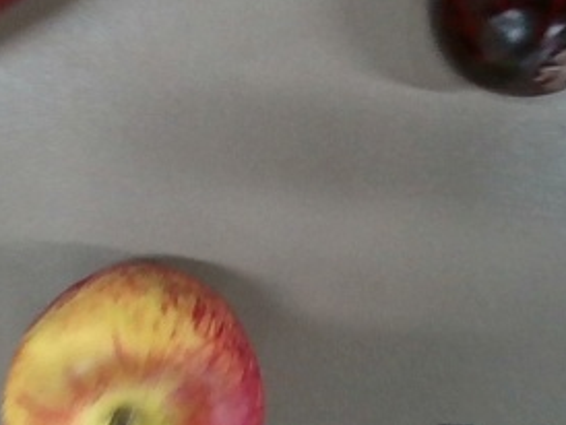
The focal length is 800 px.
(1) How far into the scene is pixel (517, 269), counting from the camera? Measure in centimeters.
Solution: Approximately 27.8 cm
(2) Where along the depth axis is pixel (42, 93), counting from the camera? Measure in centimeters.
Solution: Approximately 25.5 cm
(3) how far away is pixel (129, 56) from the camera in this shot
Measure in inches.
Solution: Approximately 10.1 in
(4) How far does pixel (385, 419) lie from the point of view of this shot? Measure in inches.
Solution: Approximately 11.1 in
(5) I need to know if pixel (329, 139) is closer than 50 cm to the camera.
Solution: Yep
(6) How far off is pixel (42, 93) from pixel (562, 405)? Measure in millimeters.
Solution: Approximately 207 mm
